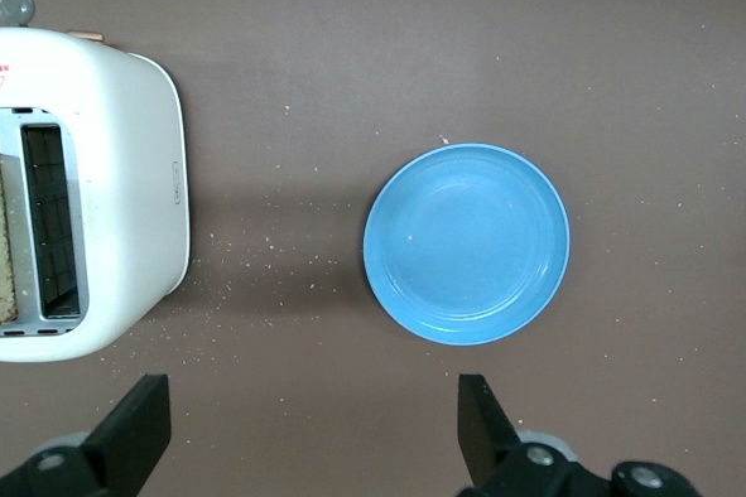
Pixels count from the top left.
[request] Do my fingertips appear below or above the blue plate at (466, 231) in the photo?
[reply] The fingertips appear below the blue plate at (466, 231) in the photo.
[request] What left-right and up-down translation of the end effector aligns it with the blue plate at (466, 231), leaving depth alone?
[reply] Shift 128 mm right and 3 mm up.
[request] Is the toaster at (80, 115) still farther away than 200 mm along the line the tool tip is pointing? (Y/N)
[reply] N
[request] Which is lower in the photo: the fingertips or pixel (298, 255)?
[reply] In the photo, the fingertips appear lower than pixel (298, 255).
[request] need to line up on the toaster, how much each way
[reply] Move the gripper 156 mm left and 102 mm up.
